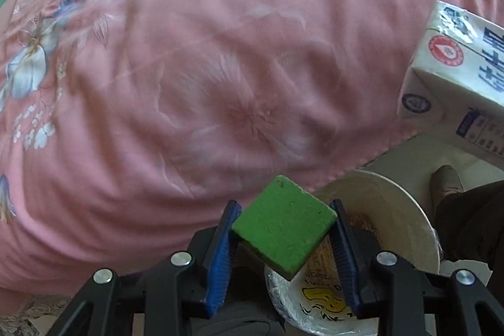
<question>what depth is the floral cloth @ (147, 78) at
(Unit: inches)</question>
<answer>6.9 in.</answer>
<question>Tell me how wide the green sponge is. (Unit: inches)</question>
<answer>1.1 in.</answer>
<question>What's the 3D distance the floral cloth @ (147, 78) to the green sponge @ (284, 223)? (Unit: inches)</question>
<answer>5.9 in.</answer>
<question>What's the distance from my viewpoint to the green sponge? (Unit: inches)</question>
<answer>3.8 in.</answer>
